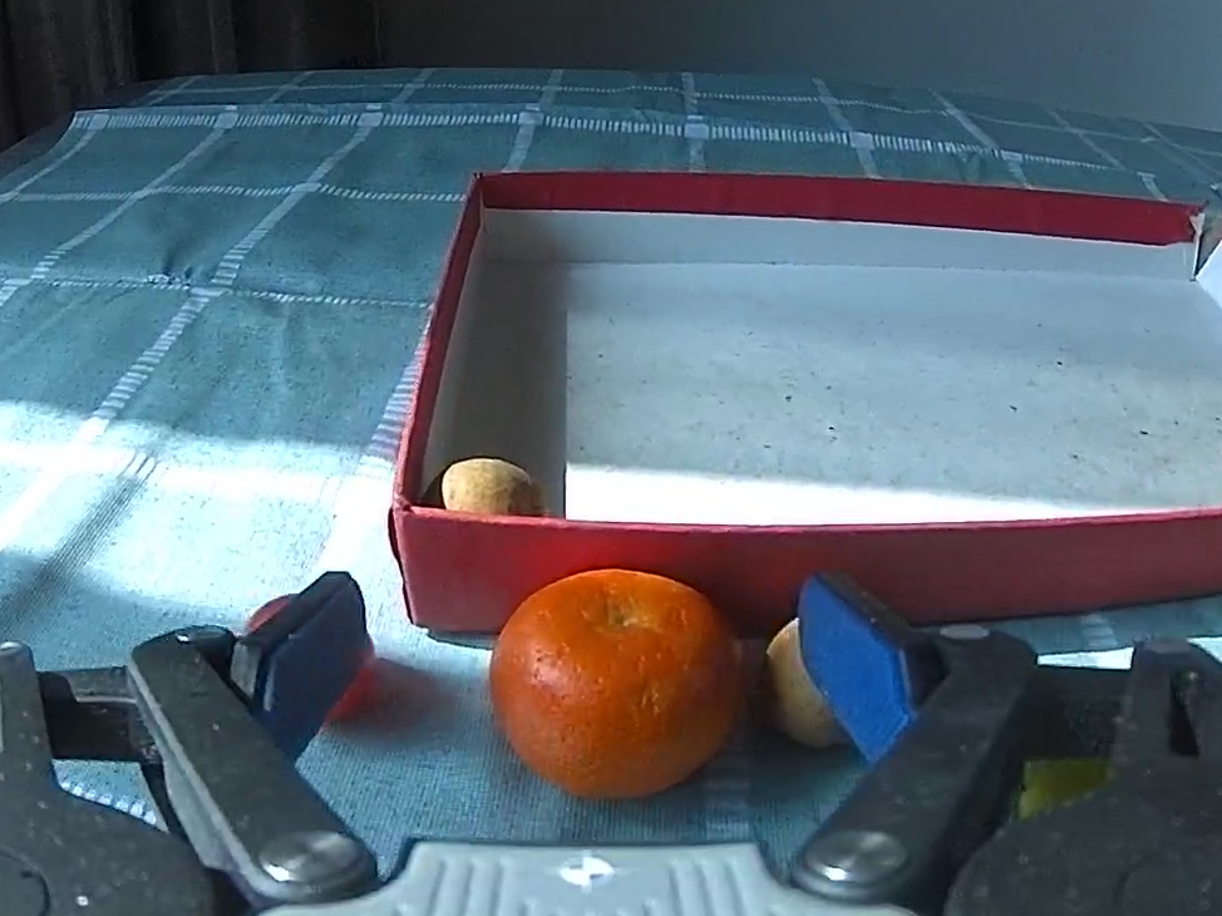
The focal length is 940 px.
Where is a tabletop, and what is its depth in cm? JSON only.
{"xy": [109, 344], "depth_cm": 28.5}
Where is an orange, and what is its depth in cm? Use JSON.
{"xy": [614, 683], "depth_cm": 14.5}
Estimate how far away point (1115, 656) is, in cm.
17.9
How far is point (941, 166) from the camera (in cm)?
46.5
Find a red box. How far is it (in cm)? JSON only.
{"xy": [925, 557], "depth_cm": 17.7}
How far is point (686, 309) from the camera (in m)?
0.310
